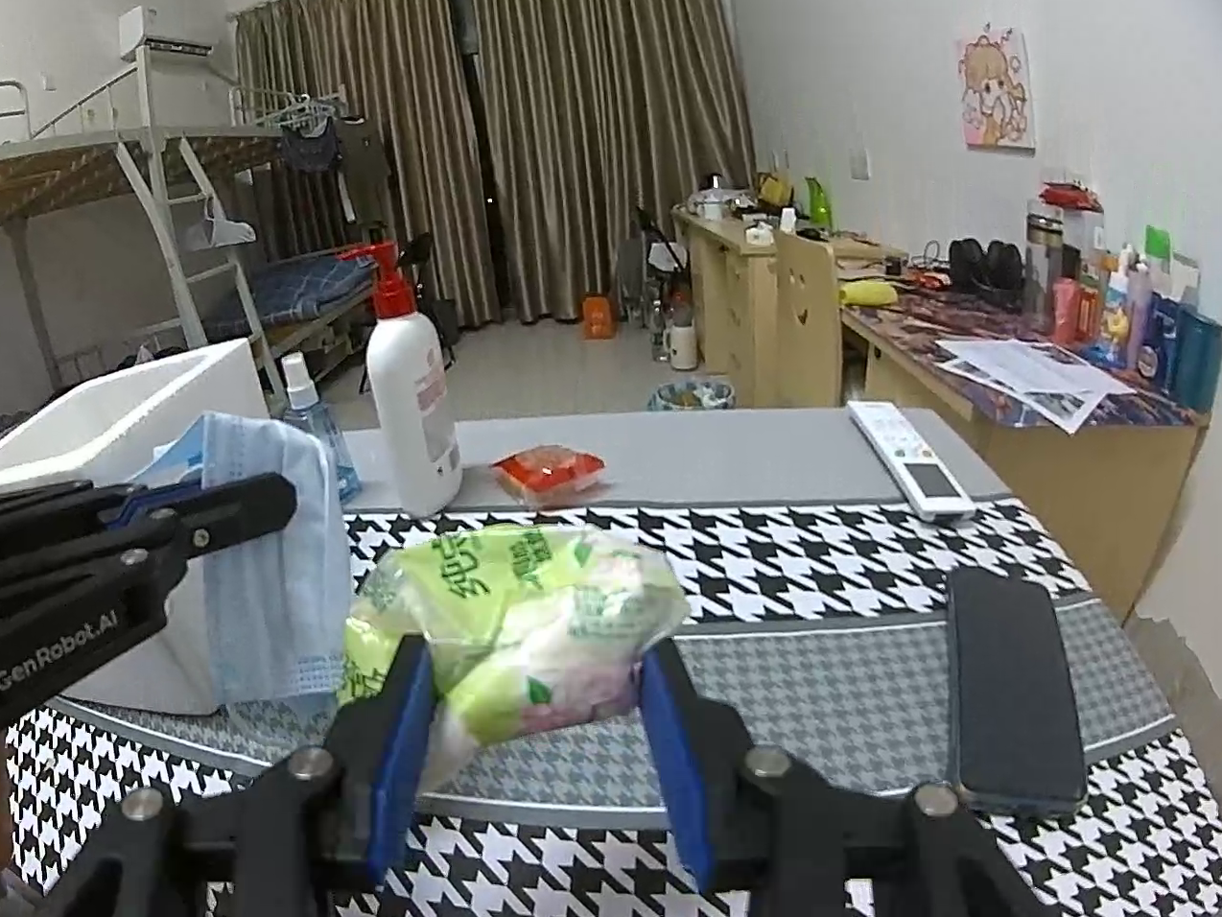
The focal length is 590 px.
Quick one: is the green plastic tissue pack farther from the lens than the white pump bottle, or closer? -> closer
To bring the white remote to the red snack packet, is the motion to the right or to the left in the image? -> left
what's the camera-frame offset from the green plastic tissue pack seen at x=518, y=605 to the red snack packet seen at x=552, y=471 (left/right, up/down, forward/back)? Measure in millimeters. -> 15mm to the right, 42mm up, 302mm forward
Measured from the camera, is the masks farther or closer than the white pump bottle? -> closer
Given the location of the dark phone seen at x=1012, y=692, what camera-frame translation (left/right, up/down, forward/back) would bring the red snack packet seen at x=552, y=471 to it? Measure in millimeters. -> 221mm to the right, 114mm down, 214mm back
Left or right: which way does the white remote travel to reach the masks in this shot? -> left
is a 53mm opening between the fingers wide enough for the red snack packet? -> no
